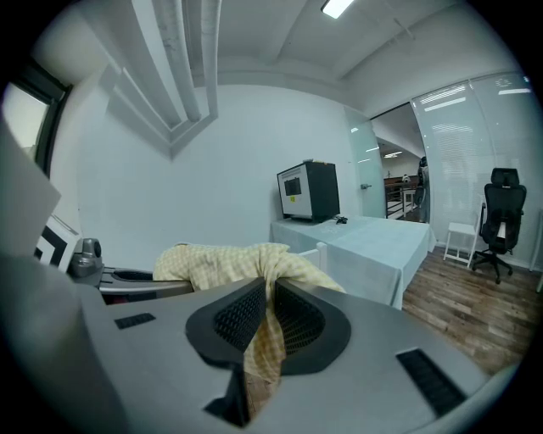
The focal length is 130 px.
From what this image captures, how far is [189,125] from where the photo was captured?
1.062 meters

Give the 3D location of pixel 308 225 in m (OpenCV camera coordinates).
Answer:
(0.294, 0.069, 0.984)

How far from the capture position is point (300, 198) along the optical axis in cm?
102.1

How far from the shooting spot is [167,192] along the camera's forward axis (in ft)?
3.429

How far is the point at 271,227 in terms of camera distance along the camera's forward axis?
1410mm

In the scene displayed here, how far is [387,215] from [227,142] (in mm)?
3202

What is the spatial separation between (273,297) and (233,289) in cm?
4.0

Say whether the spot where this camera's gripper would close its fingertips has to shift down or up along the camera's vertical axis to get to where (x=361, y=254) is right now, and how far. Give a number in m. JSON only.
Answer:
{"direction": "down", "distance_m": 0.095}

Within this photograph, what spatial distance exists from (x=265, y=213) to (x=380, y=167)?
2.245m

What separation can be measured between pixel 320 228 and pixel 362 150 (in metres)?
1.858

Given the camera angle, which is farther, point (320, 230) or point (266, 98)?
point (266, 98)

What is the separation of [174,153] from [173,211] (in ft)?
1.978

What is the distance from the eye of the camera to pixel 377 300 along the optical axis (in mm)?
350

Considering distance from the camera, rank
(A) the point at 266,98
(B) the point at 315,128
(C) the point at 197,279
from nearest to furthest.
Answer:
(C) the point at 197,279 < (A) the point at 266,98 < (B) the point at 315,128

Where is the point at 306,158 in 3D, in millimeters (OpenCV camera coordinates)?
(438, -718, 1461)

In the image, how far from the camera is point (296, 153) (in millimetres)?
1418

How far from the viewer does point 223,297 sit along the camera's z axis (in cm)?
7.0

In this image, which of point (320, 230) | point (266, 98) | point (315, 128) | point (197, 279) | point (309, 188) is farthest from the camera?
point (315, 128)

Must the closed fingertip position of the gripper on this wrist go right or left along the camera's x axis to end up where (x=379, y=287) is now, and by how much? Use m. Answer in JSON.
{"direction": "right", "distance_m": 0.406}

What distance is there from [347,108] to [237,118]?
1.889 m

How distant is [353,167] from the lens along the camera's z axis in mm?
1673

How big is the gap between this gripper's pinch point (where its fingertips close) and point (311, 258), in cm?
32.5

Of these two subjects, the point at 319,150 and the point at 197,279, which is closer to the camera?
the point at 197,279

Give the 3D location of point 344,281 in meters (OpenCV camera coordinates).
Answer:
(0.344, 0.306, 0.518)

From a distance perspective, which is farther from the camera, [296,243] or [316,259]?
[296,243]

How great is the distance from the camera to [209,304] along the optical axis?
6.1 cm

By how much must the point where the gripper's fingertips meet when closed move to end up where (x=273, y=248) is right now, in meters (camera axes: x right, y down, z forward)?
(0.009, -0.023, 0.013)
